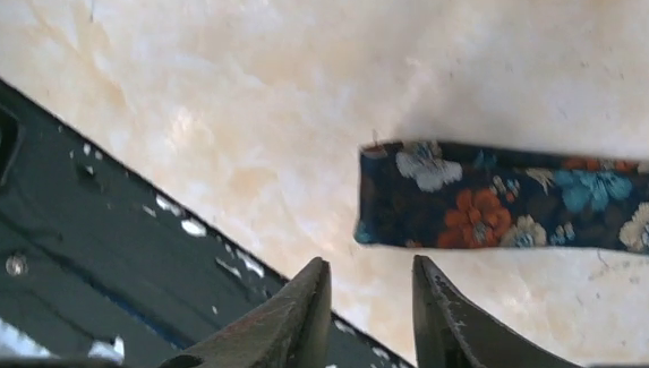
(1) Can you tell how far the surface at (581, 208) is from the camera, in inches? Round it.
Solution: I'd say 7 inches.
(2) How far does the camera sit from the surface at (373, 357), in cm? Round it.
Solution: Its depth is about 23 centimeters.
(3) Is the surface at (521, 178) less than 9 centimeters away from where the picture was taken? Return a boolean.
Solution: false
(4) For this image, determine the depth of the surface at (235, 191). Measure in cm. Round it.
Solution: Approximately 23 centimeters.
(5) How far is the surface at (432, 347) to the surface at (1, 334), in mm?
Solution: Straight line: 265 millimeters.
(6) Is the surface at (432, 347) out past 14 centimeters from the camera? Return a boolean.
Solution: false
